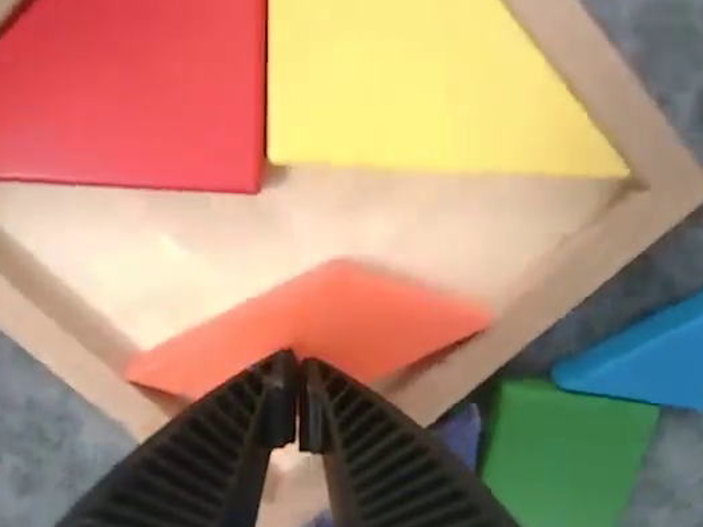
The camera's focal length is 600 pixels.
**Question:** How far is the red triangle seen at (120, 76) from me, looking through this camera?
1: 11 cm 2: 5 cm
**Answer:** 1

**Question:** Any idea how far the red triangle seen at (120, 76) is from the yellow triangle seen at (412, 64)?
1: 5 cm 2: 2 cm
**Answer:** 1

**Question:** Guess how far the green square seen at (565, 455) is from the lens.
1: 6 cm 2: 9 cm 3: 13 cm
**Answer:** 3

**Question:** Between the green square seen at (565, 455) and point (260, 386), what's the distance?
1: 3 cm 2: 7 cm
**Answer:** 2

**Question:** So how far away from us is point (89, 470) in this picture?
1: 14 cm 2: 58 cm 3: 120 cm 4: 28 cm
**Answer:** 1

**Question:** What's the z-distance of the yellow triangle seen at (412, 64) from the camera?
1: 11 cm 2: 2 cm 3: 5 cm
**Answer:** 1

